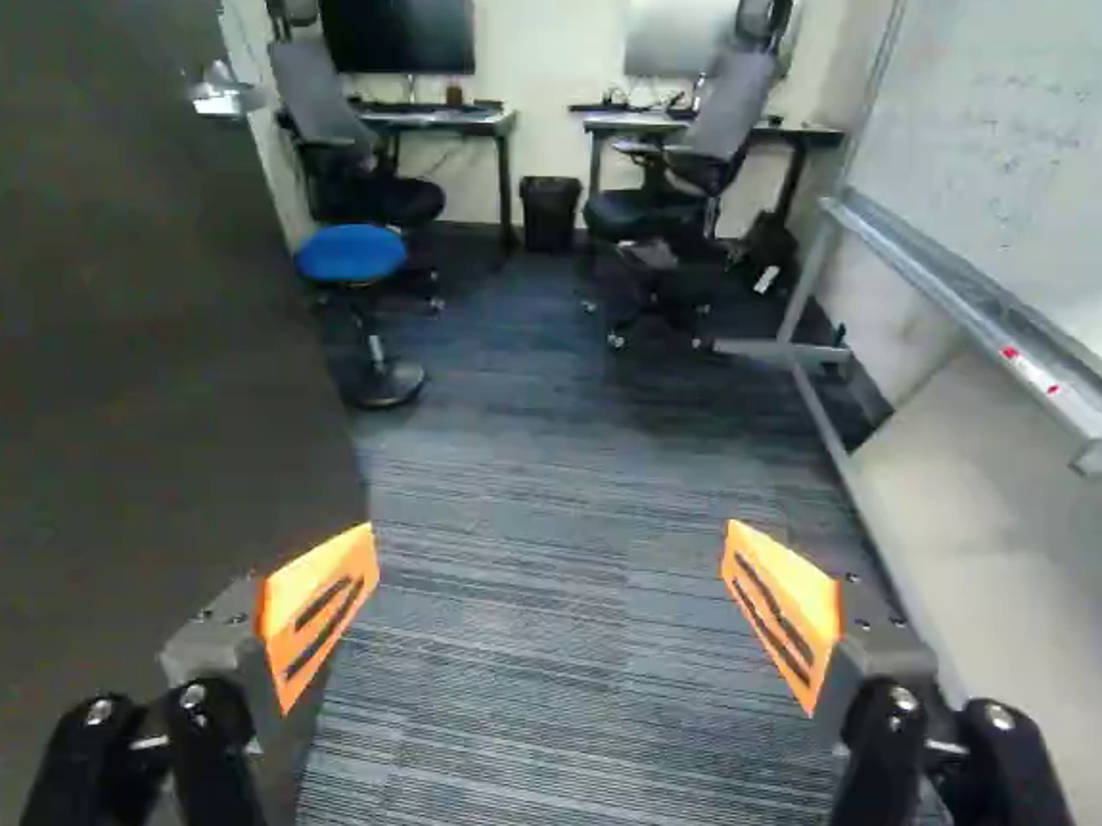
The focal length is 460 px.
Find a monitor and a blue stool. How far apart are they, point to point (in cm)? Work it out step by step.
Monitor: at (416, 29), depth ≈ 233.8 cm
Blue stool: at (347, 259), depth ≈ 135.2 cm
Offset in the image plane ≈ 157.7 cm
Depth offset = 233.8 - 135.2 = 98.6 cm
Total distance = √(offset in the image plane² + depth offset²) = √(157.7² + 98.6²) = 186.0 cm
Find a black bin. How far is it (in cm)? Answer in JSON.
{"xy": [549, 196], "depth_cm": 273.6}
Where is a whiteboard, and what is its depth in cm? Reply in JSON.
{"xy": [999, 135], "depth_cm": 86.6}
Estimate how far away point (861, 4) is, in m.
2.045
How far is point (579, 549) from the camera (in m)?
1.235
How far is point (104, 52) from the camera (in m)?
0.446
